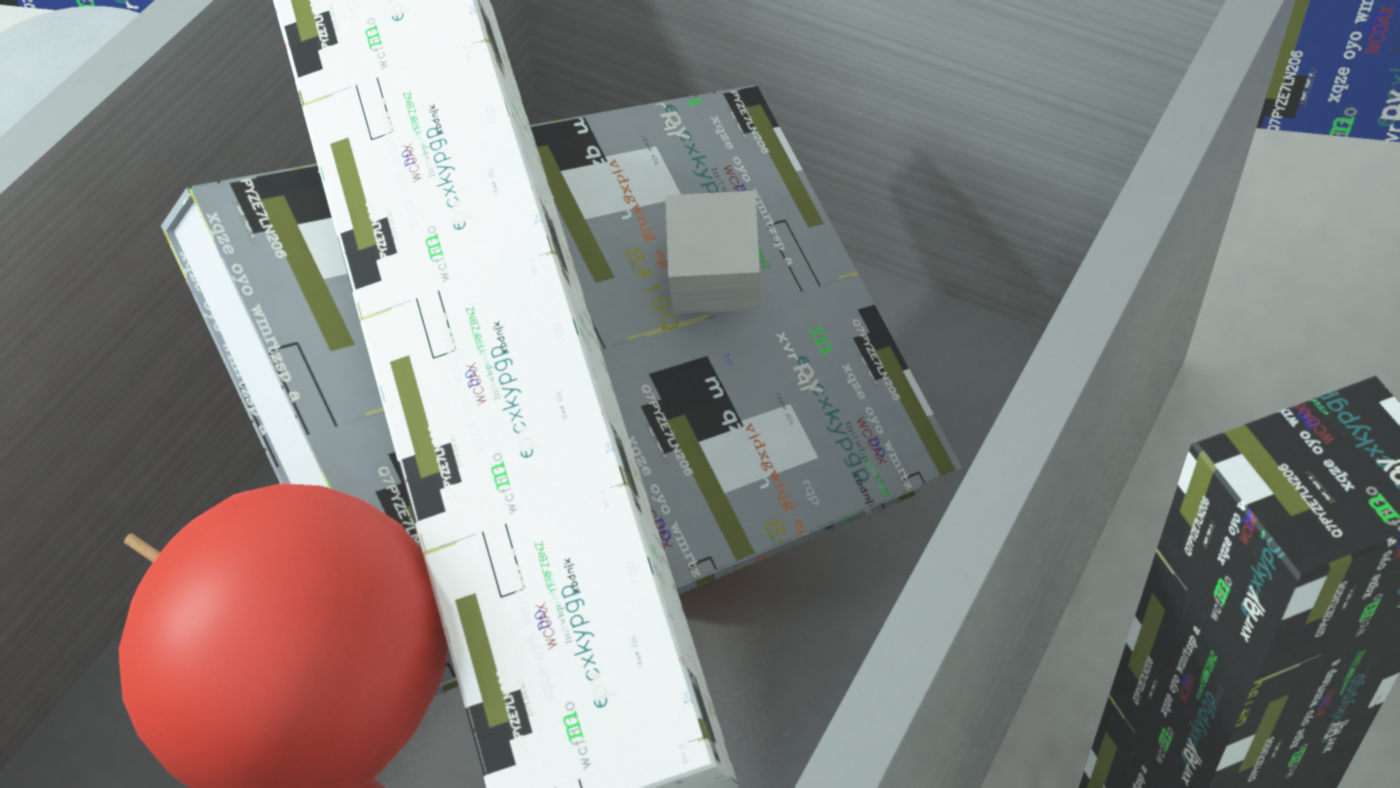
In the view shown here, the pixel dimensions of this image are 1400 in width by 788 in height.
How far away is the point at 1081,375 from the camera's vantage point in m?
0.414

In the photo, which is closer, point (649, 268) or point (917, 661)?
point (917, 661)

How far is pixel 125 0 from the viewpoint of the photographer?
3.512 feet

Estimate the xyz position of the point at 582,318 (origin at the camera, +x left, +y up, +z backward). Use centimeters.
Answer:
(2.6, 1.6, -41.3)

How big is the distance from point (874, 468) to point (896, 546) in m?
0.073

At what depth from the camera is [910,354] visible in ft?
2.100

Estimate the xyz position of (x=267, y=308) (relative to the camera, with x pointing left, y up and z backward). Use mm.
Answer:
(100, 20, -437)

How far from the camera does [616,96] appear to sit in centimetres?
66.8

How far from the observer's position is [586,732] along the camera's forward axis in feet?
1.212

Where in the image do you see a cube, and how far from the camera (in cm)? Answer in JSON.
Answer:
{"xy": [713, 252], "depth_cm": 48.6}

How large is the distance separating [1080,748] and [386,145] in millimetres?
271

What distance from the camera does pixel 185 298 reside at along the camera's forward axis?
1.751ft

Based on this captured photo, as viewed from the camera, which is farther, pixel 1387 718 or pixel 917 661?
pixel 1387 718

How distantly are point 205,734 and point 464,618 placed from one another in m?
0.054

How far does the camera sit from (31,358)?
481 millimetres

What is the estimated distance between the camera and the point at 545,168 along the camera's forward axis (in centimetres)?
50.3

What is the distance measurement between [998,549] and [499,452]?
103 millimetres
